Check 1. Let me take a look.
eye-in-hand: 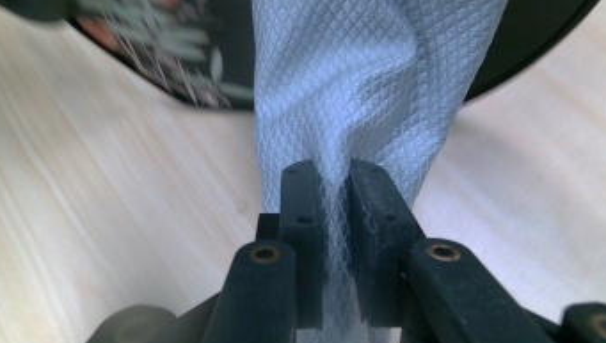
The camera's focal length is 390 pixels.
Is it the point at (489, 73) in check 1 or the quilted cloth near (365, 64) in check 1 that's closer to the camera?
the quilted cloth near (365, 64) in check 1

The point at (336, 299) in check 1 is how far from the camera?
roughly 9.5 centimetres

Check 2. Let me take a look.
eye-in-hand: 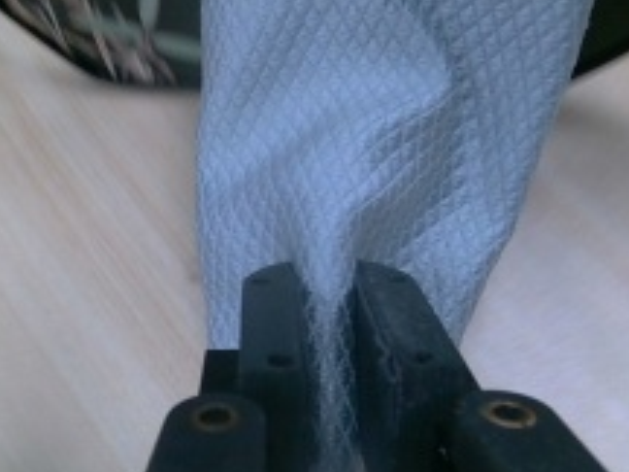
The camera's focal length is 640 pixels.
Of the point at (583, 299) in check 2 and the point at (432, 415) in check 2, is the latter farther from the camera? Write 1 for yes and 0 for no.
0

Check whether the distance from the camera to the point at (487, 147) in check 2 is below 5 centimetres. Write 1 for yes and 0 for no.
0

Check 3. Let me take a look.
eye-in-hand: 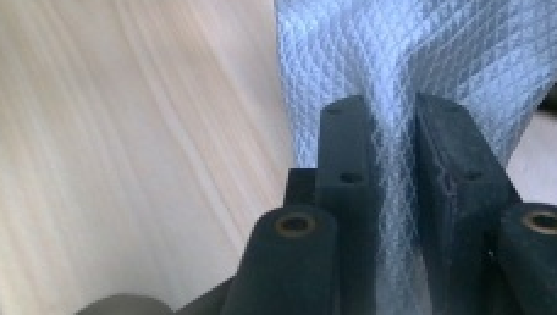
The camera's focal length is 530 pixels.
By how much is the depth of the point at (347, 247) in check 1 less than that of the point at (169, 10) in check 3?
11.3 centimetres

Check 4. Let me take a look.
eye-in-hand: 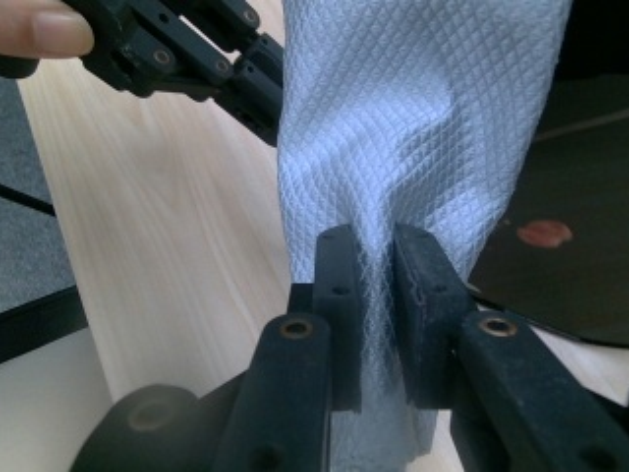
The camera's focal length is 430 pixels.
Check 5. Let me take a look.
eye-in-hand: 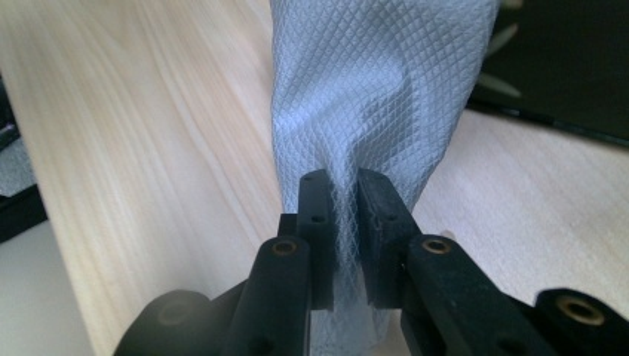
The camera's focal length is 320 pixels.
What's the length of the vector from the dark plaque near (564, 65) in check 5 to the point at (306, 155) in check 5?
roughly 11.0 centimetres

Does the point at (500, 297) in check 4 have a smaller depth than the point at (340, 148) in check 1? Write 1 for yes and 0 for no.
0

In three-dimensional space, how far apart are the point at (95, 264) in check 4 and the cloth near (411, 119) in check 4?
roughly 23.3 centimetres

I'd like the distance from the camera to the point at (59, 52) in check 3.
roughly 21.5 centimetres

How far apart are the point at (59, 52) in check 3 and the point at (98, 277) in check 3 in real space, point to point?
roughly 8.8 centimetres

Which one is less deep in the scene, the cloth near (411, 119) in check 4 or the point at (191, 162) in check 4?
the cloth near (411, 119) in check 4

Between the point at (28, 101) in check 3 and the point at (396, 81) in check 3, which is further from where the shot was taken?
the point at (28, 101) in check 3

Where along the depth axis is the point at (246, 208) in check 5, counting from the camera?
roughly 13.7 centimetres

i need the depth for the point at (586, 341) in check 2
roughly 14.2 centimetres

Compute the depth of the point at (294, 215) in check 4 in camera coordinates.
roughly 10.0 centimetres

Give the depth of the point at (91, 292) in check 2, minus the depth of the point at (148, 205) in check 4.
-11.5 centimetres

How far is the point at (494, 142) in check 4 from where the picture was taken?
roughly 9.2 centimetres

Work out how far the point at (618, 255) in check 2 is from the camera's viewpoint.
roughly 14.8 centimetres

